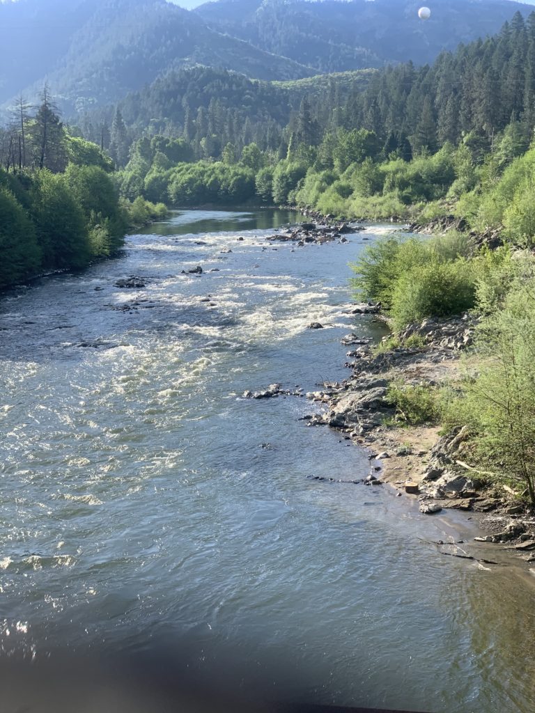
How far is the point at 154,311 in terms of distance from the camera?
48312 mm

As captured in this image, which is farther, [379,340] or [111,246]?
[111,246]

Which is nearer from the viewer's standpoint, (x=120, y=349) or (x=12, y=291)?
(x=120, y=349)

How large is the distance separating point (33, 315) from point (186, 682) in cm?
3737

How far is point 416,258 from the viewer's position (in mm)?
43469

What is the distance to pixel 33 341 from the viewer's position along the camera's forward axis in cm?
4028

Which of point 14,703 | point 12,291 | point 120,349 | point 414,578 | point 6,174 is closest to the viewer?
point 14,703

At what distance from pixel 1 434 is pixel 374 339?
21530mm

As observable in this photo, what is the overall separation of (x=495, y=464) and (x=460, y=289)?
21.8 m

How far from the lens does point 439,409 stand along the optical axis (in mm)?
26422

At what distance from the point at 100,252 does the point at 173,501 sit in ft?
185

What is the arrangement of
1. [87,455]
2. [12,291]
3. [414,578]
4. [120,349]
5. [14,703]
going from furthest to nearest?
[12,291] > [120,349] > [87,455] > [414,578] > [14,703]

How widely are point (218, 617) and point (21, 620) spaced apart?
14.8ft

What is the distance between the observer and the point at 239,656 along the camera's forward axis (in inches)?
581

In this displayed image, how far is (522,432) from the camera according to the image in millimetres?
18484

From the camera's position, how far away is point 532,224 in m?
57.1

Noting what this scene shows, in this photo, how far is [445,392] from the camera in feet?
78.8

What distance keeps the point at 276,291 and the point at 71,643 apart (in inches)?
1593

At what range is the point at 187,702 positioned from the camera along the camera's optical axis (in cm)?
1354

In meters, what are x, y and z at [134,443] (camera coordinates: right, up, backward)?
(-4.83, -3.16, -25.50)

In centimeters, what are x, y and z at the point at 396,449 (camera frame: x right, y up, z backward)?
(452, -325, -2447)

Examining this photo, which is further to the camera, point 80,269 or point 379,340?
point 80,269

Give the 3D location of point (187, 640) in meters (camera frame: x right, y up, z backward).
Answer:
(-1.76, -6.22, -15.34)
